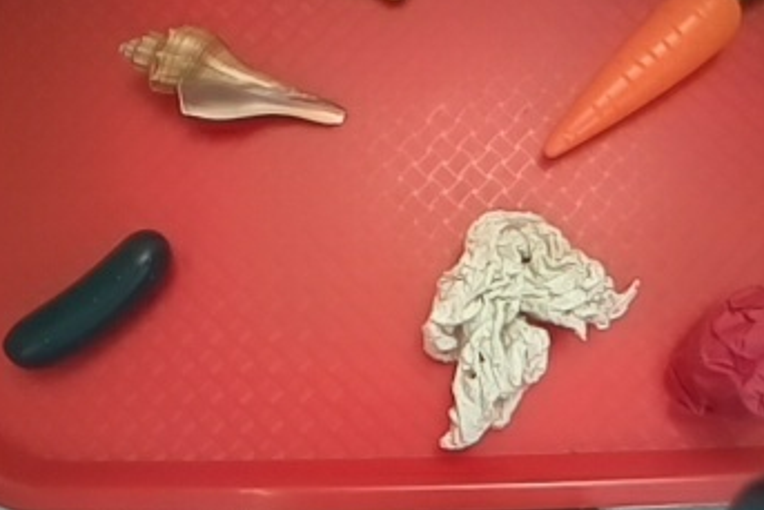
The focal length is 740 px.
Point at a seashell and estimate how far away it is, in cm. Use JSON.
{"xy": [223, 81], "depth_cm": 27.3}
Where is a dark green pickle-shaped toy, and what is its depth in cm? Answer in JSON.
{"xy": [87, 301], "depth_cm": 26.7}
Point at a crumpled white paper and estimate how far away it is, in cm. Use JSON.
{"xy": [515, 315], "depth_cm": 26.4}
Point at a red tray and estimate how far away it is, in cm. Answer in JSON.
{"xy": [442, 475], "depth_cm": 26.8}
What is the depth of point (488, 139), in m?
0.292
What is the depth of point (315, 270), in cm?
28.5
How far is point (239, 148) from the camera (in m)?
0.290
